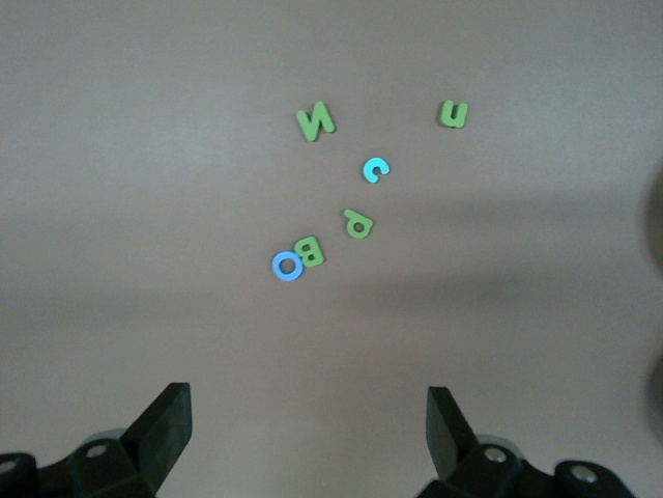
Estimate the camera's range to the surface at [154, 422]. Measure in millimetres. 120 millimetres
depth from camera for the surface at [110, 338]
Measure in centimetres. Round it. 46 centimetres
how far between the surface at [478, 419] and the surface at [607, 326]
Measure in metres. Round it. 0.18 metres
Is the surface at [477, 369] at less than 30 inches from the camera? Yep
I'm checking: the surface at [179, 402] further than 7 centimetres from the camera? Yep
